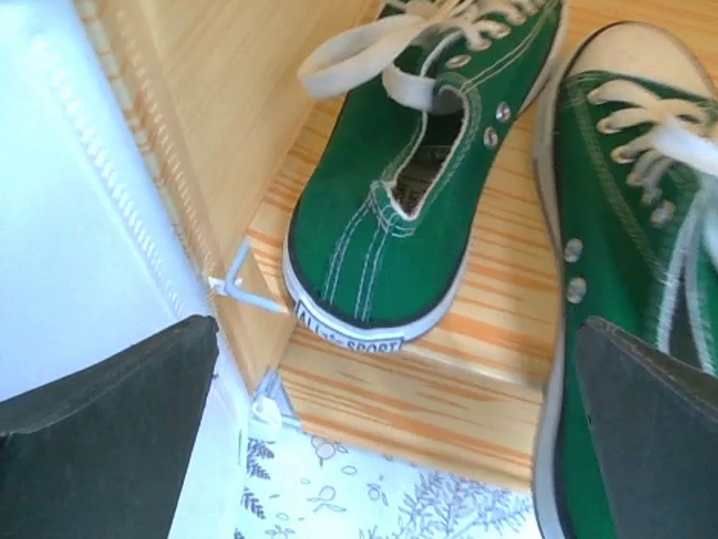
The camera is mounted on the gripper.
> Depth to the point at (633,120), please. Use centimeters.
That's 21.8 cm.
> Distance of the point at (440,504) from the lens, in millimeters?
Approximately 336 mm.
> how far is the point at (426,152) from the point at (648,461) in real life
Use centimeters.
It comes to 12.8 cm.
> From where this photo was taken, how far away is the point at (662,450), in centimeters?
Estimated at 9.8 cm.
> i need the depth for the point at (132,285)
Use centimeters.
16.7 cm.
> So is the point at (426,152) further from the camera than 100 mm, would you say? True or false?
true
